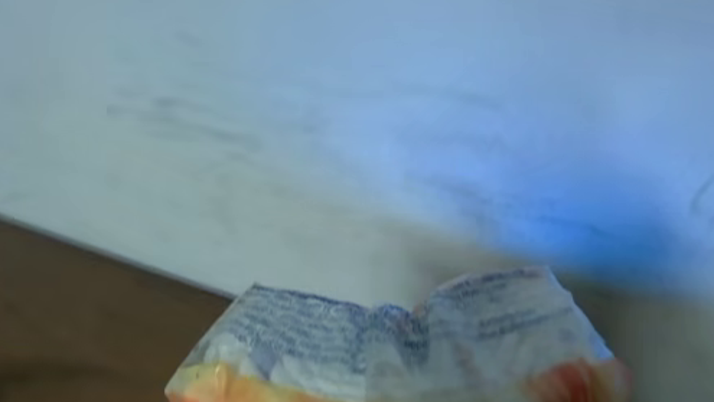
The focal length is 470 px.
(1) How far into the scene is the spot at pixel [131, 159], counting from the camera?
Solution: 22 centimeters
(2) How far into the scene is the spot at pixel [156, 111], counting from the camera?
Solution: 19 centimeters
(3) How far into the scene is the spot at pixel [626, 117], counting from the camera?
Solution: 12 centimeters
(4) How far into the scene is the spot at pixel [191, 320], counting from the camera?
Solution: 30 centimeters
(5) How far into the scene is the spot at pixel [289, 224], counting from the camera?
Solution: 21 centimeters
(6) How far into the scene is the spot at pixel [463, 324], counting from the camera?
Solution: 8 centimeters
